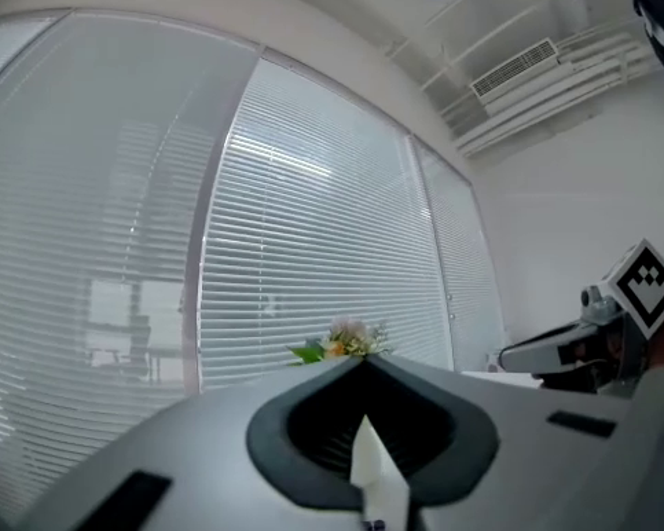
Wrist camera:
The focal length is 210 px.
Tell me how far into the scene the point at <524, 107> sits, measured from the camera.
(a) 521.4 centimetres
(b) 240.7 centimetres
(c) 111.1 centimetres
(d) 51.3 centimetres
c
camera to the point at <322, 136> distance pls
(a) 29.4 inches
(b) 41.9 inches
a
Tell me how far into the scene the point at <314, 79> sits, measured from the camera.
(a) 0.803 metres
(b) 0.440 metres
a
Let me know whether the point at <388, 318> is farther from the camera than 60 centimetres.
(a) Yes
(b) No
a
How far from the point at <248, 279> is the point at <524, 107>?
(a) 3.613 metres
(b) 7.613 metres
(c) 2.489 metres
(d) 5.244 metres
c
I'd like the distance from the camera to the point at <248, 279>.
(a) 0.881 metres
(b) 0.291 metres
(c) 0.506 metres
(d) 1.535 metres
c
